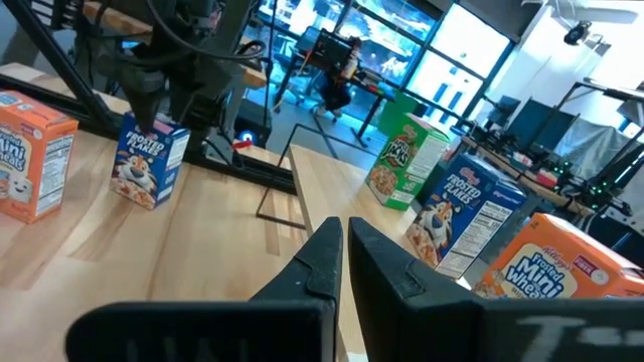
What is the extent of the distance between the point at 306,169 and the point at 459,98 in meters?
5.06

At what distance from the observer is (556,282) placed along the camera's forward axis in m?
0.24

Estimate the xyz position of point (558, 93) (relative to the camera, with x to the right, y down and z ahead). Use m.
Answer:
(2.936, -1.059, 3.972)

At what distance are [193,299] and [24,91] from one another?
0.50 metres

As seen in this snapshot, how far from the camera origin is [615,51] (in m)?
3.71

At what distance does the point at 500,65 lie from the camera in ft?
15.38

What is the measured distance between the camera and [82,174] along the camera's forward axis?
1.529 ft

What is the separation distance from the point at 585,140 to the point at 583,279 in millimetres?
4009

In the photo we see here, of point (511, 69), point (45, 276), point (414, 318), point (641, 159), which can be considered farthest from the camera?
point (511, 69)

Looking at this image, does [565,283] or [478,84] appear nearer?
[565,283]

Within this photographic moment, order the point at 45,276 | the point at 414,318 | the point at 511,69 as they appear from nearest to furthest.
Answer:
the point at 414,318, the point at 45,276, the point at 511,69

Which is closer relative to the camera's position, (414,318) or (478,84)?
(414,318)

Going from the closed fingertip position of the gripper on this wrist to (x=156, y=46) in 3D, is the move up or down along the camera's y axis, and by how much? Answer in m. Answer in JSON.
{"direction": "up", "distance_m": 0.173}

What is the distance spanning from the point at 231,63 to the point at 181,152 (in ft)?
0.48

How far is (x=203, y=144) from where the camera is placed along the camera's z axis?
630mm

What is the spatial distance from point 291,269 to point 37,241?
1.341 ft

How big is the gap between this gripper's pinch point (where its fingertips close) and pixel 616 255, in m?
0.24

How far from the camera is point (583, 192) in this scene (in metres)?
3.04

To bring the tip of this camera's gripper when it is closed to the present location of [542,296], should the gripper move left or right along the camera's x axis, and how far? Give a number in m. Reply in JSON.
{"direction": "right", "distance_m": 0.160}

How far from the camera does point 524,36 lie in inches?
176.07

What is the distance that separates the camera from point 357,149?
412.5 centimetres

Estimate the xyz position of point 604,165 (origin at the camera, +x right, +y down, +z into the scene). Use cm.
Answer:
(273.5, -13.1, 310.8)

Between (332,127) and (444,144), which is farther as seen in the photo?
(332,127)

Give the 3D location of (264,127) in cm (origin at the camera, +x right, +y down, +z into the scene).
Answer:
(-36.3, -33.6, 211.8)

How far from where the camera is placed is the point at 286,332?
0.03 metres

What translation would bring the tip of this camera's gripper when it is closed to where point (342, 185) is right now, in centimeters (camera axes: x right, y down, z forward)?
(2.1, -0.9, 35.5)

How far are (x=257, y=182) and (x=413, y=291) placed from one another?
62.2 centimetres
